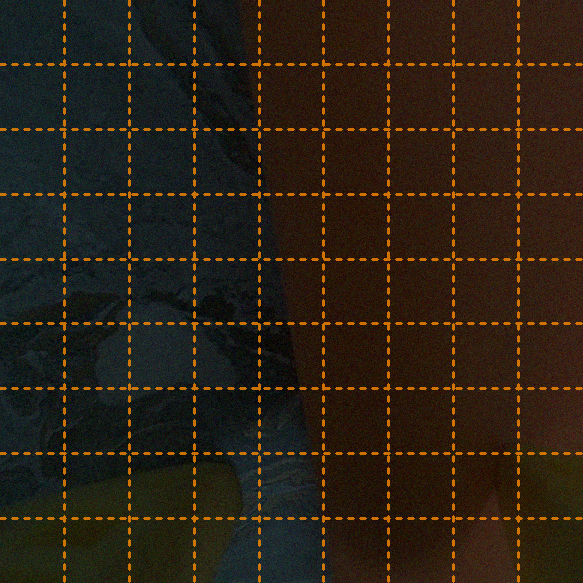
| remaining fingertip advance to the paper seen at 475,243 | 0.7 centimeters. |
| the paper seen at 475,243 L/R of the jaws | Right. |
